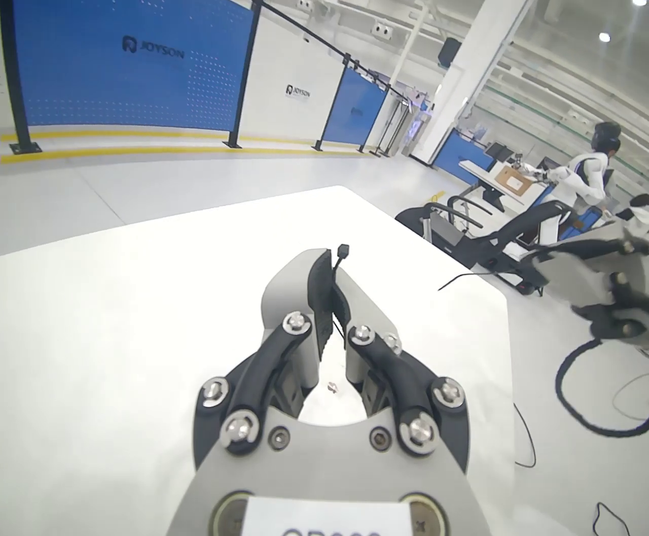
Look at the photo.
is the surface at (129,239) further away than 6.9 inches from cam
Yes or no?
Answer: Yes
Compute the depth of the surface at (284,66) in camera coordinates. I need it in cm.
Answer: Depth: 213.5 centimetres.
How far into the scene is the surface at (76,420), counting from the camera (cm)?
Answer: 17.1 centimetres, roughly.
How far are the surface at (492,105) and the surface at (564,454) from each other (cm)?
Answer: It's about 543.5 centimetres.
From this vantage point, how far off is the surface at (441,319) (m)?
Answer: I'd estimate 0.451 metres.
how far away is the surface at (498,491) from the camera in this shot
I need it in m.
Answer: The surface at (498,491) sits about 0.235 metres away.
